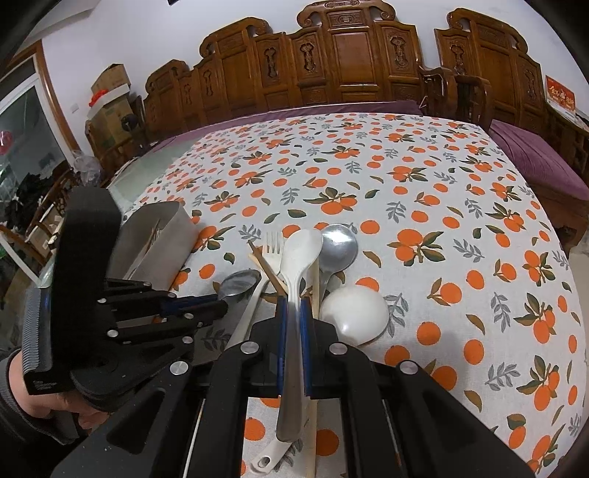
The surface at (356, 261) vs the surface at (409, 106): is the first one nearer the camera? yes
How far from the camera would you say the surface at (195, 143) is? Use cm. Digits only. 63.6
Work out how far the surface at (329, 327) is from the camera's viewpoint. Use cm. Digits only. 9.7
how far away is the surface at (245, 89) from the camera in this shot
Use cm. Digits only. 111.5
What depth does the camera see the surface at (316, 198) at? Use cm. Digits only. 28.6
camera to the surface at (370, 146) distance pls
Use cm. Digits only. 35.6
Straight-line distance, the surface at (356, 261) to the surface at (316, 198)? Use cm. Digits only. 11.2
